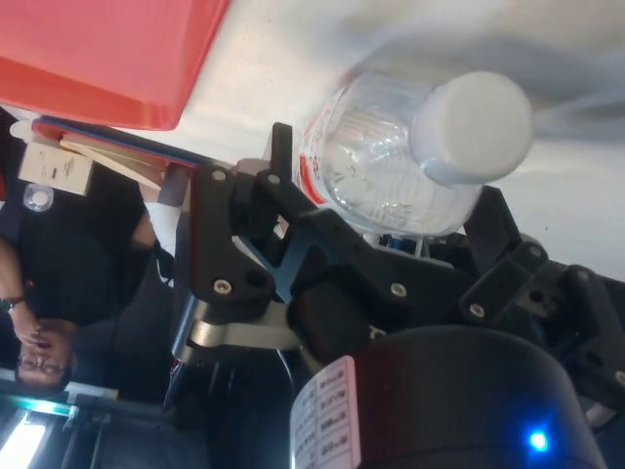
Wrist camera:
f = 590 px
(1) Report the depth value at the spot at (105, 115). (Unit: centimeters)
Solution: 43.0
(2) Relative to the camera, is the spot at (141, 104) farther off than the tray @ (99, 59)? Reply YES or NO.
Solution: YES
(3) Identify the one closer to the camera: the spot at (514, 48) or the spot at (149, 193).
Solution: spot at (514, 48)
